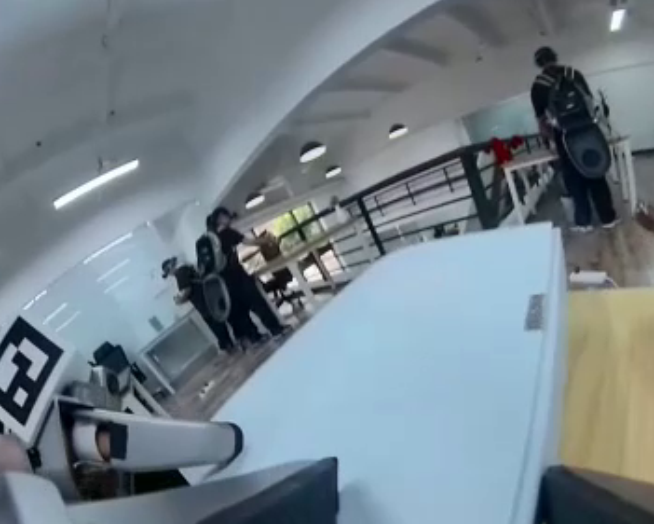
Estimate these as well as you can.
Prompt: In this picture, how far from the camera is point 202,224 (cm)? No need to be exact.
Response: 581

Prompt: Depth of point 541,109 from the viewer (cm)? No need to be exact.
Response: 188

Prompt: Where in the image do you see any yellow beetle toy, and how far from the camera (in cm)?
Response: no yellow beetle toy in this image

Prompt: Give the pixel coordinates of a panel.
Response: 418,390

